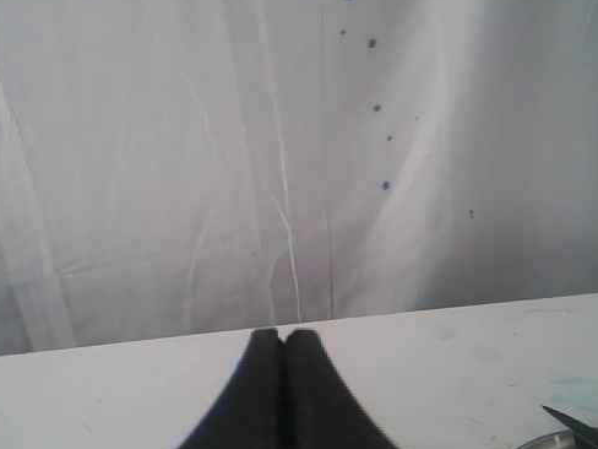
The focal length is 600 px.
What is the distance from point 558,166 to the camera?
777mm

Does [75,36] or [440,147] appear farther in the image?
[440,147]

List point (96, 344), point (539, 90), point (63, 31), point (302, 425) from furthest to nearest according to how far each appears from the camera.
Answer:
point (96, 344) → point (539, 90) → point (63, 31) → point (302, 425)

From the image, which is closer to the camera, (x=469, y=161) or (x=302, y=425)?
(x=302, y=425)

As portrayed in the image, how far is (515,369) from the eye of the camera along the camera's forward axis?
66.6 cm

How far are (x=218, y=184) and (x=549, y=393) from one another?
0.430 m

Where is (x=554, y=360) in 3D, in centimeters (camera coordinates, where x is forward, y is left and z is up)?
(68.0, -27.9, -14.8)

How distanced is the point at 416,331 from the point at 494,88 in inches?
12.04

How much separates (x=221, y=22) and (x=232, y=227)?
0.825 ft

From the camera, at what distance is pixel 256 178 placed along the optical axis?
29.37 inches

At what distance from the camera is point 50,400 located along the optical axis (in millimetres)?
660

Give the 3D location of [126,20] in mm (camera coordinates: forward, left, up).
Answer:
(653, 189, 224)

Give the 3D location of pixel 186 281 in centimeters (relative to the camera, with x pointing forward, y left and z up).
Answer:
(79.6, 14.9, -7.6)

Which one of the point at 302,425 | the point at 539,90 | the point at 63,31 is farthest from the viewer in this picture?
the point at 539,90

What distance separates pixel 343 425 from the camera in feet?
0.270

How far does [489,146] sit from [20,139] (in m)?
0.565

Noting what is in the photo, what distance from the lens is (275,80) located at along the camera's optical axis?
69.7cm

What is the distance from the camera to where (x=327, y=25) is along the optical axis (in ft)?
2.219

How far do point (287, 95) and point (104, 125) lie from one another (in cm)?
21.8

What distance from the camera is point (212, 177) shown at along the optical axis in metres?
0.740

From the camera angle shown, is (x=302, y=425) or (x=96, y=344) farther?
(x=96, y=344)

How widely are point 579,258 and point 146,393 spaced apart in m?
0.591

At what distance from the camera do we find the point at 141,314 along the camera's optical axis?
0.809 m
